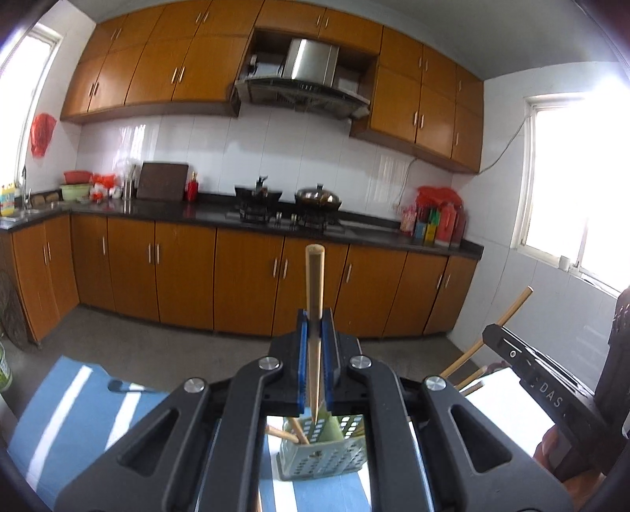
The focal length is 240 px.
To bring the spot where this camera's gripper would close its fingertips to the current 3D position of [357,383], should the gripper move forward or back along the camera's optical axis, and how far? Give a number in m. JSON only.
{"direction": "back", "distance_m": 0.058}

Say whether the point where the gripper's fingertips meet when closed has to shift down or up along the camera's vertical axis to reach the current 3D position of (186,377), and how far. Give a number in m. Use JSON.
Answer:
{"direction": "down", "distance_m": 0.589}

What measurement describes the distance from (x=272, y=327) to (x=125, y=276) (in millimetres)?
996

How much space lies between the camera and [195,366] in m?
1.11

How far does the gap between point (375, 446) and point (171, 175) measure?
1909mm

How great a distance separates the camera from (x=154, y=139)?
142.1 cm

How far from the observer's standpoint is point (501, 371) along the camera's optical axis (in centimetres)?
51.8

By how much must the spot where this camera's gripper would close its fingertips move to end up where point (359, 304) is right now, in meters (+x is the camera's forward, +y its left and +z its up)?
(1.379, -0.290, -0.269)

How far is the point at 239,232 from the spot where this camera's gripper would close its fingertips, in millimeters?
1179

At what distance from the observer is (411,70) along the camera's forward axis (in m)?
1.28

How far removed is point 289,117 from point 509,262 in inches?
76.48

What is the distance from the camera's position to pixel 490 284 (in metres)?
1.48

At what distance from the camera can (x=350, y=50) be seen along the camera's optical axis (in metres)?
1.23

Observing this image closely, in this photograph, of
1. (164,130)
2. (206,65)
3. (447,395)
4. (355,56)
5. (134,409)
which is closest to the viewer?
(447,395)

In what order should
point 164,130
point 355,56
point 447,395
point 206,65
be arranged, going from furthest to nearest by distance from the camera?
point 164,130 → point 355,56 → point 206,65 → point 447,395

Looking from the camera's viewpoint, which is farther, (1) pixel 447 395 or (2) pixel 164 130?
(2) pixel 164 130

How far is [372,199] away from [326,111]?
2.588ft

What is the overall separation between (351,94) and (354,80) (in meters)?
0.58

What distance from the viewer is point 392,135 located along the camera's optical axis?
1418 mm

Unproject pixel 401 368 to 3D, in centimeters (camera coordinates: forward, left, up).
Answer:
(139.4, -56.8, -73.2)

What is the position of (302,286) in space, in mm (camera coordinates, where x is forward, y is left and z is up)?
(1394, 68, -170)

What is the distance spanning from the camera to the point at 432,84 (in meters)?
1.33

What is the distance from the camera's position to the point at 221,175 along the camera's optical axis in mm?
1620

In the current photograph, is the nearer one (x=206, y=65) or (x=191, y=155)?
(x=206, y=65)

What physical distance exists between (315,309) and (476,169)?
85.23 inches

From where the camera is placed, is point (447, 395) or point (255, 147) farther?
point (255, 147)

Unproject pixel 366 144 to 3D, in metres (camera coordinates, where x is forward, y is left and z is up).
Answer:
(1.754, -0.418, 0.899)
